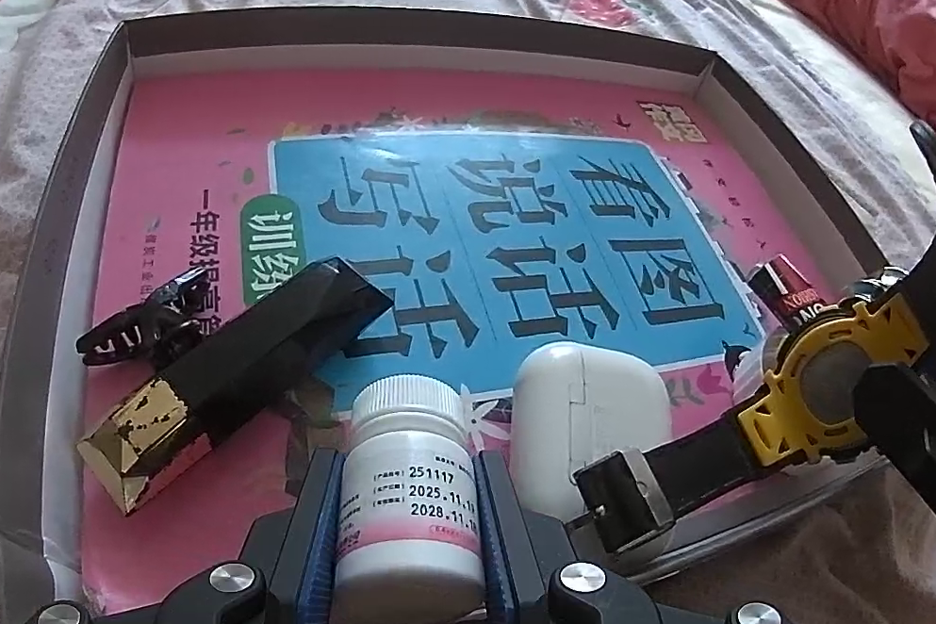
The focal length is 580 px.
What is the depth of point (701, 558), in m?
0.11
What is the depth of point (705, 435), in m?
0.14
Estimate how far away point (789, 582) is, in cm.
14.2
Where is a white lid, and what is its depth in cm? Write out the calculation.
Pixel: (394, 403)
Endpoints: (351, 410), (464, 409)
Size in pixels = √((464 − 351)² + (410 − 409)²) = 113 px
Physical size ≈ 2.4 cm
Depth = focal length × physical size ÷ size in pixels = 580 × 2.4 ÷ 113 = 12.3 cm
